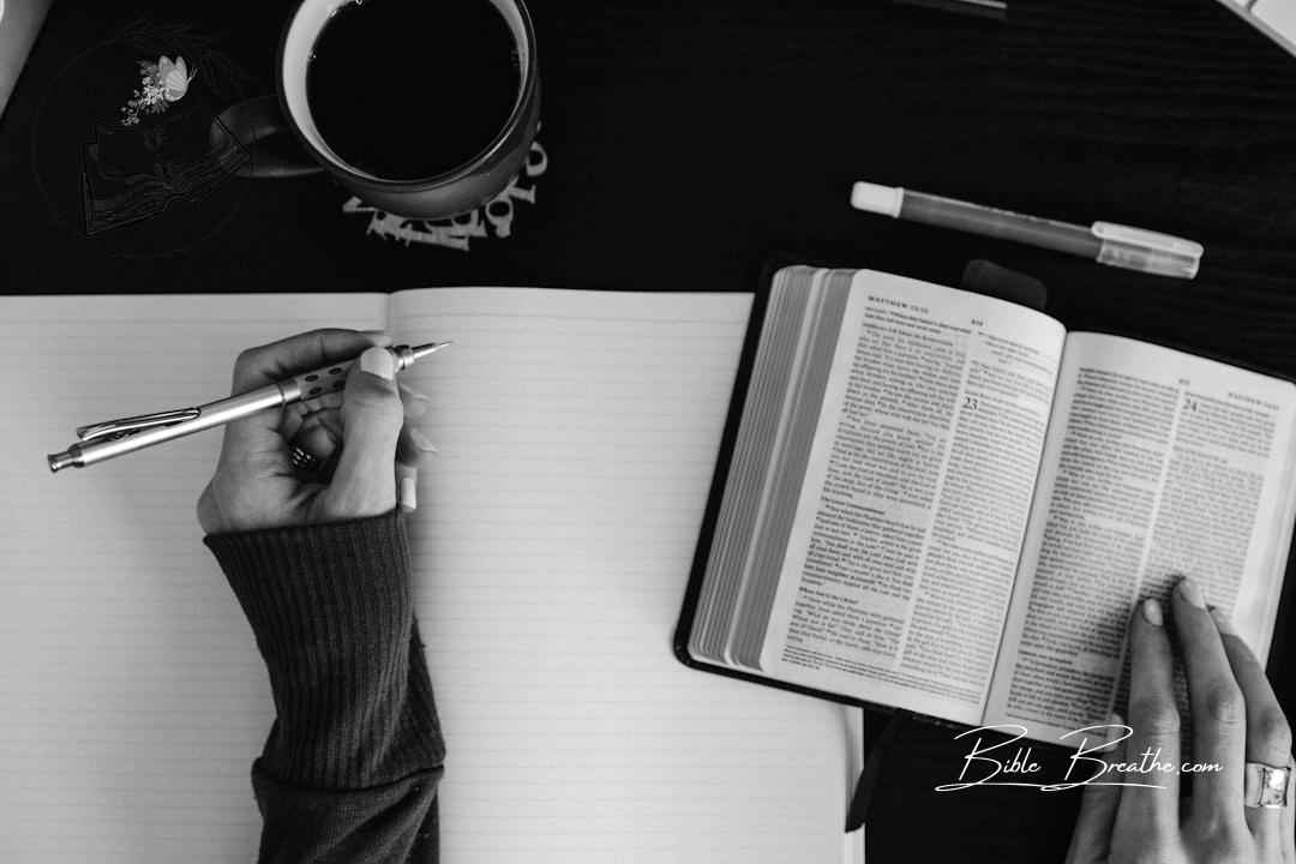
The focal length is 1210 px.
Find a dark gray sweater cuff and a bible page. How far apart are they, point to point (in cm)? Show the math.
Dark gray sweater cuff: pixel (336, 651), depth ≈ 43.5 cm
Bible page: pixel (917, 496), depth ≈ 45.7 cm
Offset in the image plane ≈ 22.1 cm
Depth offset = 45.7 − 43.5 = 2.2 cm
Distance = √(offset in the image plane² + depth offset²) = √(22.1² + 2.2²) = 22.2 cm
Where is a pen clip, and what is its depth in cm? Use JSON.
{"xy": [133, 424], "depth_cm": 42.1}
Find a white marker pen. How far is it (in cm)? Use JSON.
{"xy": [1039, 231], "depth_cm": 47.8}
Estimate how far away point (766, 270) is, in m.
0.48
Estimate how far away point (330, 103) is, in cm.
42.4
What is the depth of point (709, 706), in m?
0.47
